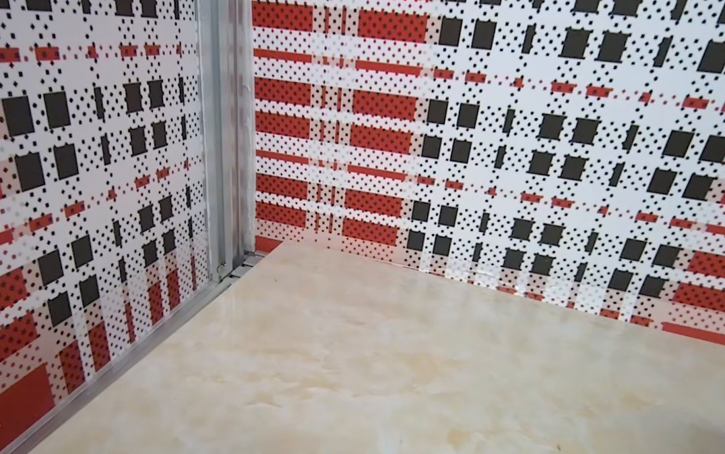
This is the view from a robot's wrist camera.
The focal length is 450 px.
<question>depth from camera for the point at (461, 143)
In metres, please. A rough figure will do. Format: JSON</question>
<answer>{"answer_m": 0.50}</answer>
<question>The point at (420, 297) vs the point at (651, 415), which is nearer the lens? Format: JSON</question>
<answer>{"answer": "point at (651, 415)"}</answer>
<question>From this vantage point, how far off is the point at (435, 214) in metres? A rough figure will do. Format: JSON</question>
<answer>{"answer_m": 0.53}</answer>
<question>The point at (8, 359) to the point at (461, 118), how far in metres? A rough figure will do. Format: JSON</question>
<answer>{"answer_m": 0.44}</answer>
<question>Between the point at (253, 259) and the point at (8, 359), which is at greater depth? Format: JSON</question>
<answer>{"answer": "point at (253, 259)"}</answer>
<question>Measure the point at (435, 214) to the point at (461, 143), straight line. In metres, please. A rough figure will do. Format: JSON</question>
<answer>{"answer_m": 0.08}</answer>
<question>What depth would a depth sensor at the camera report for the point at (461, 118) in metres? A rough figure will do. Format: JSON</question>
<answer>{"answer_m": 0.49}</answer>
